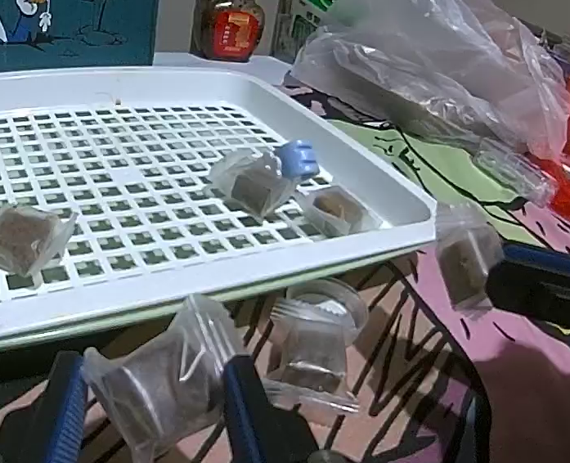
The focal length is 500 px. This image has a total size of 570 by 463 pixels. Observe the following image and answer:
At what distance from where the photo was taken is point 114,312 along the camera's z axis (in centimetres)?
16.1

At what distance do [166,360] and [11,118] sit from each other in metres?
0.279

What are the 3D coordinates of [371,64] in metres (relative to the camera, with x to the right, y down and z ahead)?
(0.099, -0.176, 0.515)

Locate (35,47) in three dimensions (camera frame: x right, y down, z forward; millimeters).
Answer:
(-236, -185, 425)

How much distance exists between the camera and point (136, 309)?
0.167m

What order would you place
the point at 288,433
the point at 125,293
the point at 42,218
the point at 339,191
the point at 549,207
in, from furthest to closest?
the point at 549,207, the point at 339,191, the point at 42,218, the point at 125,293, the point at 288,433

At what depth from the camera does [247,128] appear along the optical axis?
0.390 meters

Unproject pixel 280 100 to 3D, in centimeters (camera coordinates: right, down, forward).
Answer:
(-0.1, -10.6, 40.0)

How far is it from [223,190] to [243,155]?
29 mm

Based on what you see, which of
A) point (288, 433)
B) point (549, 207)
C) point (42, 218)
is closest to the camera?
point (288, 433)

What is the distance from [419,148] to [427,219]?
9.01 inches

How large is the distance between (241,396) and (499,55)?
0.520m

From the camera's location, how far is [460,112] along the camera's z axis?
0.499 metres

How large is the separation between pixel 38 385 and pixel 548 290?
7.47 inches

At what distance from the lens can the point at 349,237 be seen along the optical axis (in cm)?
23.9

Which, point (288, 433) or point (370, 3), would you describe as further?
point (370, 3)

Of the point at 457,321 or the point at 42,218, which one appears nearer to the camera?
the point at 42,218

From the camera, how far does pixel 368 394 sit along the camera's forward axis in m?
0.212

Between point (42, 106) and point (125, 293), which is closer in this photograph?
point (125, 293)

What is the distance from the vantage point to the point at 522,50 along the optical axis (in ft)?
1.508

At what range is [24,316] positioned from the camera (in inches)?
5.72

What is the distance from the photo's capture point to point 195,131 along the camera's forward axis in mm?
365

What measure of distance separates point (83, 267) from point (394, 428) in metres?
0.154
